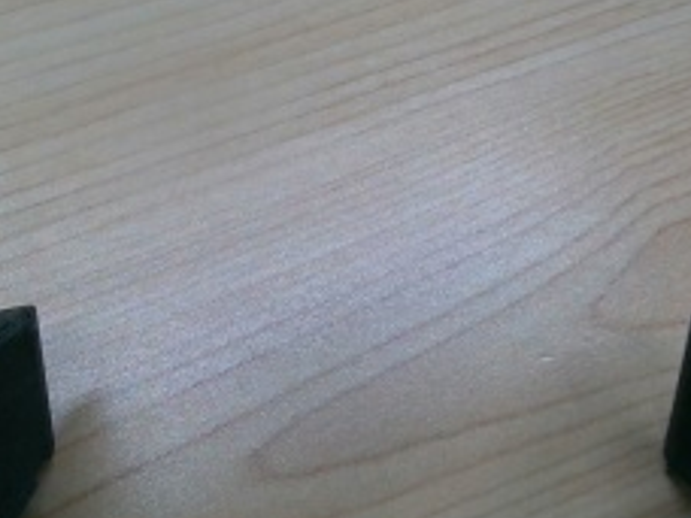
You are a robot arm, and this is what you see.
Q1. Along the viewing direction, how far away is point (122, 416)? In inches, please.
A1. 4

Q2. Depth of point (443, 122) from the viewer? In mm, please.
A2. 129

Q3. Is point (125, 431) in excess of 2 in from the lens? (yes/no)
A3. yes

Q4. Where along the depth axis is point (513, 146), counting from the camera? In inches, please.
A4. 5

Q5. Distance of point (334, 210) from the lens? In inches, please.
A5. 5

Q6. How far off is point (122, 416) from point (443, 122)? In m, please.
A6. 0.08

